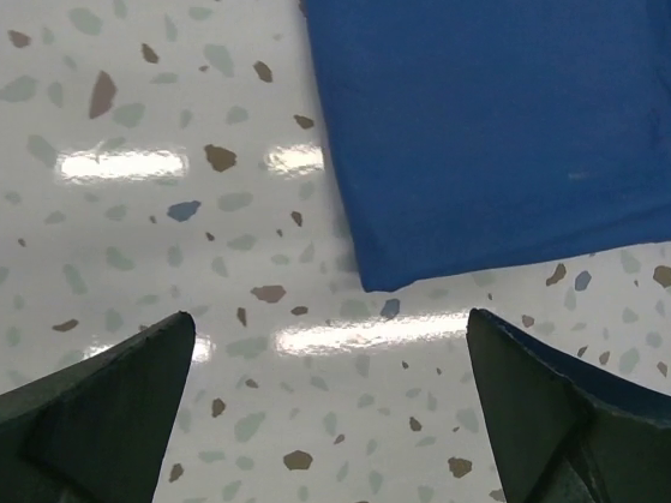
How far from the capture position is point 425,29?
285mm

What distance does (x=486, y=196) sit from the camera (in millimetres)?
290

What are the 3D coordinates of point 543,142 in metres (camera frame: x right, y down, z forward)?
(0.132, -0.070, 0.290)

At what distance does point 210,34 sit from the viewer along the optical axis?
275 millimetres

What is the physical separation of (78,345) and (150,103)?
0.487ft

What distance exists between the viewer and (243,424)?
304 millimetres

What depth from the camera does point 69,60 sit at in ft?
0.872

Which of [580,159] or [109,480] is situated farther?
[580,159]

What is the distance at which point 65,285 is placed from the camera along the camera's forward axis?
0.279m

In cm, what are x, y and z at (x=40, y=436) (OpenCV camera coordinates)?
(-4.7, 2.9, 7.7)

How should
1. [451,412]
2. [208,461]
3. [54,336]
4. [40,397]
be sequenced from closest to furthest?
[40,397]
[54,336]
[208,461]
[451,412]

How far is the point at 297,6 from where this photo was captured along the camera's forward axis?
0.281m

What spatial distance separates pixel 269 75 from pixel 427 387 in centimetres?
22.8

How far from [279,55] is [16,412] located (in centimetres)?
25.1

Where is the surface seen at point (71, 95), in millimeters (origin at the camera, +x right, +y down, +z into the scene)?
(-149, -89, 268)

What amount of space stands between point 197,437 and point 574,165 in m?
0.295

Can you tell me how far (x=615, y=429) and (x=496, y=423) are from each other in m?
0.058

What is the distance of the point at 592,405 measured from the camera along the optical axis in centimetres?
7.5

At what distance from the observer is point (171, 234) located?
28.4cm

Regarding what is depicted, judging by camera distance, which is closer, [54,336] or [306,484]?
[54,336]

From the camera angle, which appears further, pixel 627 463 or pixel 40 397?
pixel 40 397

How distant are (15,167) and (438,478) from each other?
13.14 inches

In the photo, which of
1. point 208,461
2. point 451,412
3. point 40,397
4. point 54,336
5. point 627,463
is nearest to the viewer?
point 627,463
